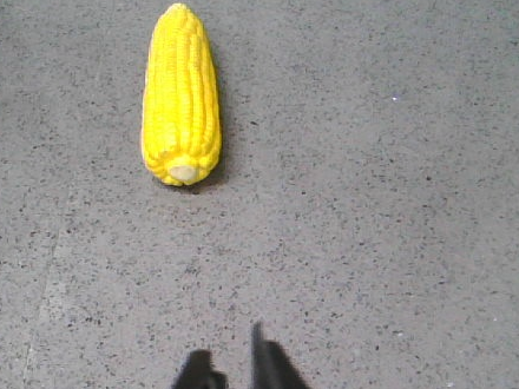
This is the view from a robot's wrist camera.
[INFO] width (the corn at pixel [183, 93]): 5.2 centimeters
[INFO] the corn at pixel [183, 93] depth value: 37.7 centimeters
